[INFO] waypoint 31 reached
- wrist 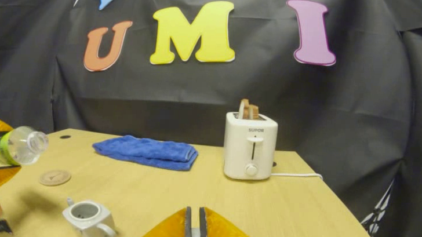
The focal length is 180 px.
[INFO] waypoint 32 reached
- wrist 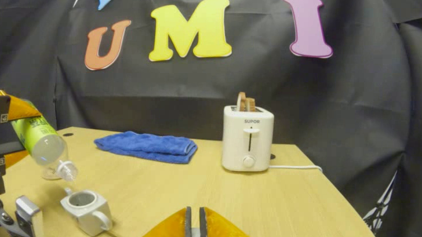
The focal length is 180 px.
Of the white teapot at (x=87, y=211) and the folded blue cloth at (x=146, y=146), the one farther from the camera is the folded blue cloth.
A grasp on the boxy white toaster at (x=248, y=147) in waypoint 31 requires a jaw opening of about 12 centimetres.
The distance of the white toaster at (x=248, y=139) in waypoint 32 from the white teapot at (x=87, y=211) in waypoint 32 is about 36 centimetres.
